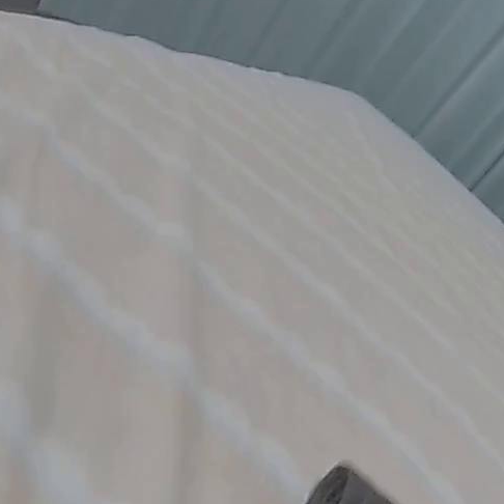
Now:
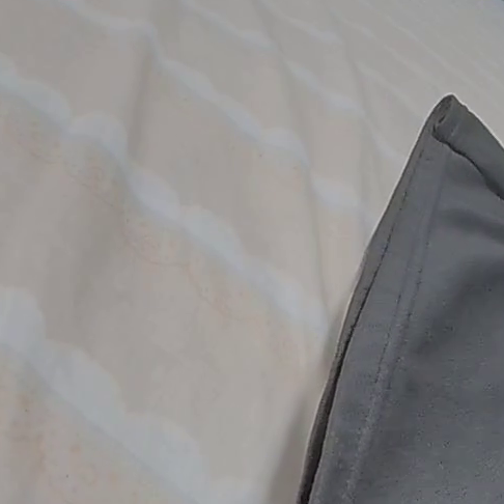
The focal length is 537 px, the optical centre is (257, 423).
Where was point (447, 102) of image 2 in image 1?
[339, 479]
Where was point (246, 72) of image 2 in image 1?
out of view
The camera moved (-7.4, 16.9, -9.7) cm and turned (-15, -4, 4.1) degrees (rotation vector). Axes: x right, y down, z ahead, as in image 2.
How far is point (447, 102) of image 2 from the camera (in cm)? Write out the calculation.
In image 1: (339, 479)
Lens distortion: too large to triangulate
Depth by eye ≈ 29.2 cm
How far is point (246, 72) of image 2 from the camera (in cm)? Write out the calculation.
In image 1: out of view, so can't triangulate
Depth by eye ≈ 23.6 cm
